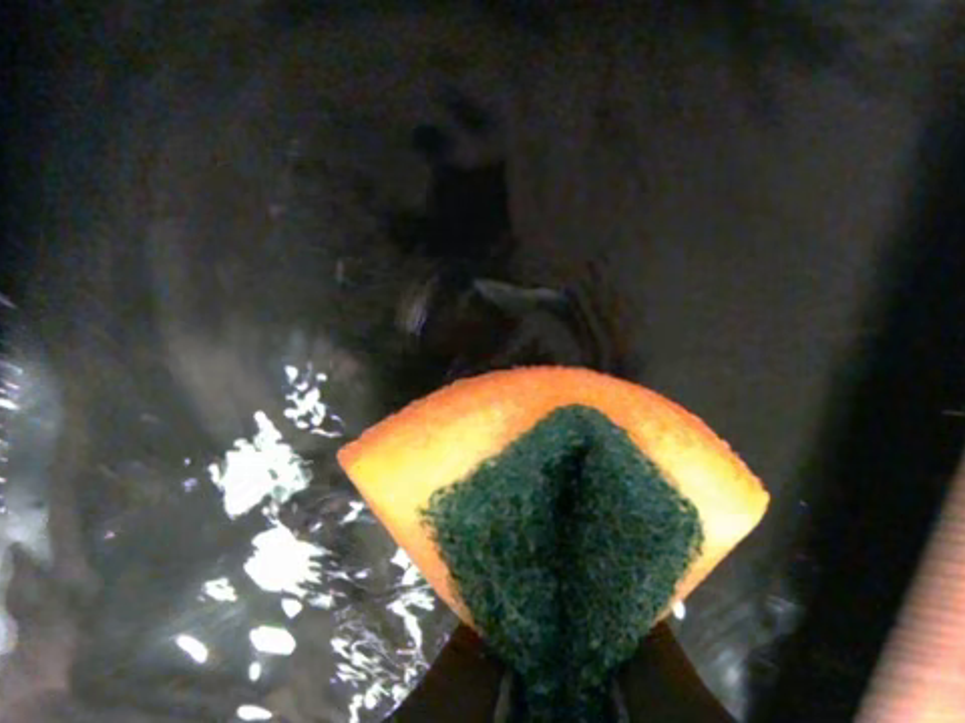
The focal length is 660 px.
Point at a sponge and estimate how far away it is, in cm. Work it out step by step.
Pixel: (565, 501)
Endpoints: (482, 377), (654, 622)
Apparent span = sqrt((654 - 482)**2 + (622 - 377)**2) = 299 px
True span ~ 3.5 cm
Depth = focal length * true span / apparent span = 660 * 3.5 / 299 = 7.7 cm
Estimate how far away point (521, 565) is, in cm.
6.6
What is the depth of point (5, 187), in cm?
11.6
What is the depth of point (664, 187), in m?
0.141
